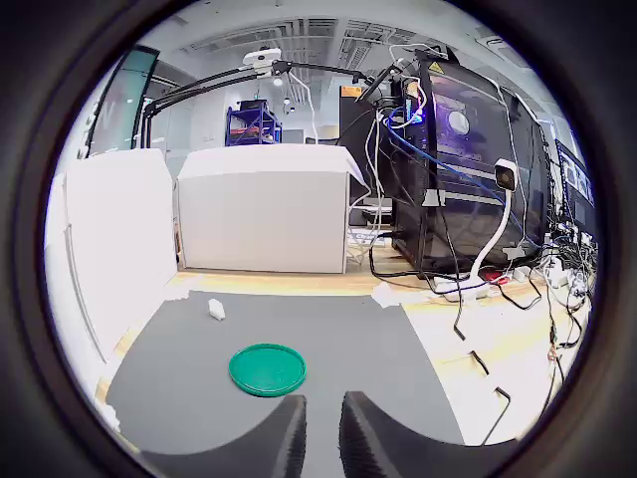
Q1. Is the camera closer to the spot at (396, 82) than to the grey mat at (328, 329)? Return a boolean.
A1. False

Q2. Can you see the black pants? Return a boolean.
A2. False

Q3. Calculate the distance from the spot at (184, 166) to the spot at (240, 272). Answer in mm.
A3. 255 mm.

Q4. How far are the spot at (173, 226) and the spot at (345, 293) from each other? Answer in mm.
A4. 367 mm.

